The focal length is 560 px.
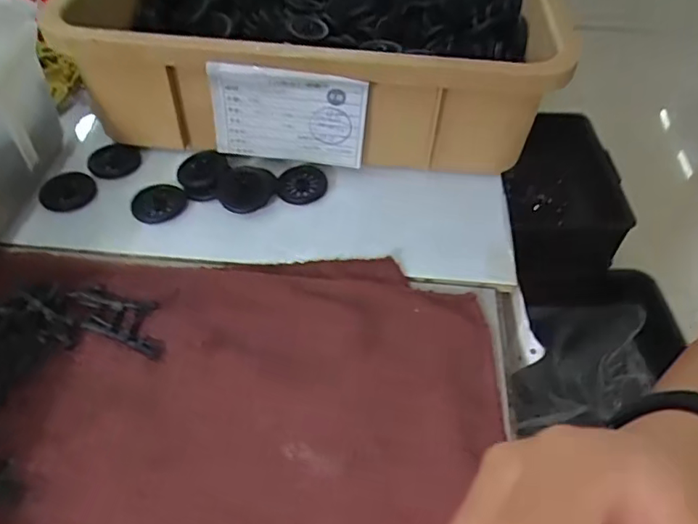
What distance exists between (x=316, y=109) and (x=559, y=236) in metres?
0.751

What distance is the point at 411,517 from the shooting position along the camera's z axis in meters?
0.271

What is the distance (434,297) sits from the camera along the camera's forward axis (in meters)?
0.359

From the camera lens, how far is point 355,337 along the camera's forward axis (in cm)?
32.9

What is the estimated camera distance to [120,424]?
0.301 metres

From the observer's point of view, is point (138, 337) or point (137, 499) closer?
point (137, 499)

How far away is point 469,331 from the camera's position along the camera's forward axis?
340 millimetres

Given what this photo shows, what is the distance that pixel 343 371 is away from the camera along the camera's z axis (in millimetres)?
318

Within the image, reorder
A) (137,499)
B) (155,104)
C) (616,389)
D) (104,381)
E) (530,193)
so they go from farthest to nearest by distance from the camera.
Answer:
(530,193) > (616,389) > (155,104) > (104,381) > (137,499)

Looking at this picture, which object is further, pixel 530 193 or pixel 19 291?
pixel 530 193

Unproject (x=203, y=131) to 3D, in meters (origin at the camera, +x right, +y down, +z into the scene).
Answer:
(-0.109, -0.098, 0.423)

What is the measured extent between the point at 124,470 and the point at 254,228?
0.608 ft

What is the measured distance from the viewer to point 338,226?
1.378 ft

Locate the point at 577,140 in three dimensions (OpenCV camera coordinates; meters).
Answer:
(0.457, -0.243, 1.125)

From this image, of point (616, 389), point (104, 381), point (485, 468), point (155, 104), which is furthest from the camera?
point (616, 389)

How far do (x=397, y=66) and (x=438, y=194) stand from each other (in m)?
0.113

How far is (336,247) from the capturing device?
0.426 m

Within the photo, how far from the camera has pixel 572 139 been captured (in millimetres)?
1133

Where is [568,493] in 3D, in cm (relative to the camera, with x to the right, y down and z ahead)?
(5.8, 6.1, 14.8)

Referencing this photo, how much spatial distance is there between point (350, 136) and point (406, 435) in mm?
215

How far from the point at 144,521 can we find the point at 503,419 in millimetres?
196

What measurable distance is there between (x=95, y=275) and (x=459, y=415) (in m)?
0.239

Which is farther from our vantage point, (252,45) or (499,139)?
(499,139)
